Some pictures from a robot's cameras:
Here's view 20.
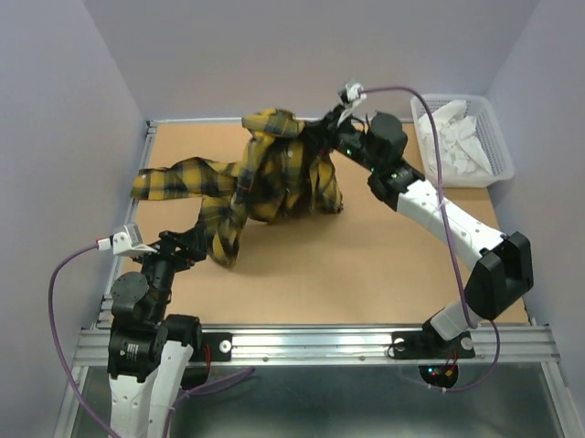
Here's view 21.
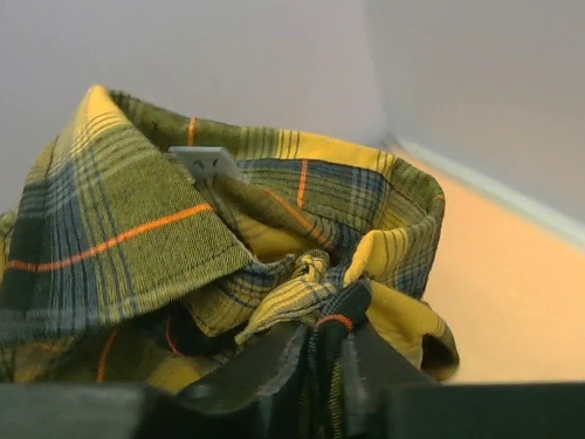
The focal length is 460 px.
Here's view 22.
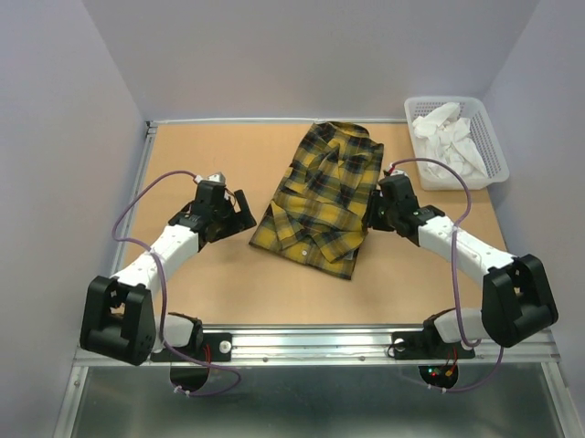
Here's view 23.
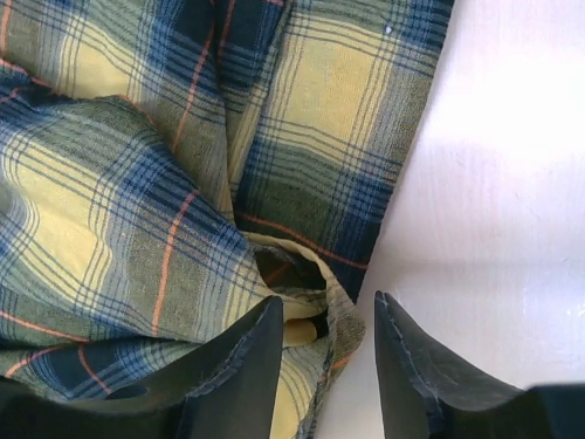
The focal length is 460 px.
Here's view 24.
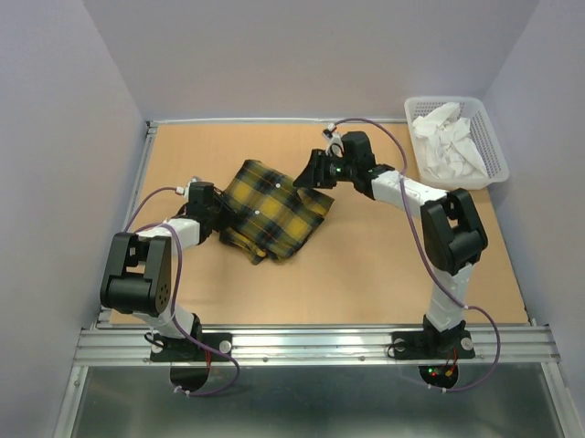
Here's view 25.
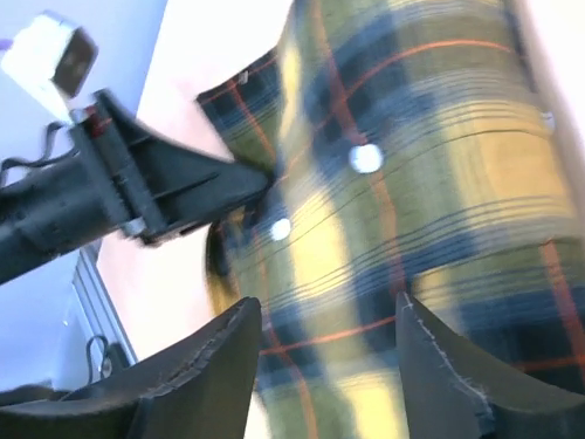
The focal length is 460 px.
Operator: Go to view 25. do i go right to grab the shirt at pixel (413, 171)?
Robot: yes
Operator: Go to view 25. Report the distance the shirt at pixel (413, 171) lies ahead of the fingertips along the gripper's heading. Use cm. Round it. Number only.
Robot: 8
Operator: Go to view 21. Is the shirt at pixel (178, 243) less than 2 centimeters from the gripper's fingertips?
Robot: no
